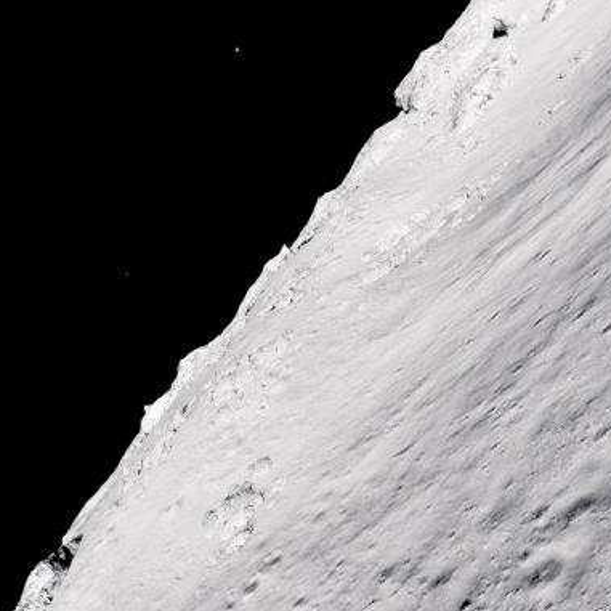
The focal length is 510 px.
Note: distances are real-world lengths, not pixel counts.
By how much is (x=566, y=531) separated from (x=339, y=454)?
11.8 meters

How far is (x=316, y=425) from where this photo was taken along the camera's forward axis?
23352 millimetres

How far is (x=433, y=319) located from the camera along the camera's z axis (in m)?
22.8

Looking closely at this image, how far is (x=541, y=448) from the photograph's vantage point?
10.7 m

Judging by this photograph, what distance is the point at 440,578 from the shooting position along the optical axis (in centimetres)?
1009

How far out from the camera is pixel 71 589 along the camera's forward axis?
30914mm

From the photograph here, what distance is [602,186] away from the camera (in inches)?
753

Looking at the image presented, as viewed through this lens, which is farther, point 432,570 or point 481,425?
point 481,425

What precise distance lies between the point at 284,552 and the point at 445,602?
8621 mm

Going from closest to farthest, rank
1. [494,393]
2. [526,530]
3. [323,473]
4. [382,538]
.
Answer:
1. [526,530]
2. [382,538]
3. [494,393]
4. [323,473]

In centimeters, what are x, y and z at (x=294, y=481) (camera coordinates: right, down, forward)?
(-49, 731, 2081)

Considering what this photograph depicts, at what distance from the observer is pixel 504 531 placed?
31.6 ft

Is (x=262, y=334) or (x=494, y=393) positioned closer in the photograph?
(x=494, y=393)

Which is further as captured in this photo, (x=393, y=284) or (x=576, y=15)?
(x=576, y=15)

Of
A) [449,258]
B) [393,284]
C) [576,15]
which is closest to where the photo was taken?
[449,258]

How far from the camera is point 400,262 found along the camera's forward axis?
104 ft

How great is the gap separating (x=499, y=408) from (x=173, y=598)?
15.7m

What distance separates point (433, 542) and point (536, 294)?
353 inches

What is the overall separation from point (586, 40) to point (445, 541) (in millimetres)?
45944

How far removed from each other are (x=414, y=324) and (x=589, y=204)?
27.5 feet

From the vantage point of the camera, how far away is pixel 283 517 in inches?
751

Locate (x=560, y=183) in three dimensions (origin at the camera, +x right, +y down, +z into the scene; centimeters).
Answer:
(1096, -520, 2332)

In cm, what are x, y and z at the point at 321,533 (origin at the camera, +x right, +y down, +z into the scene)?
(49, 726, 1601)
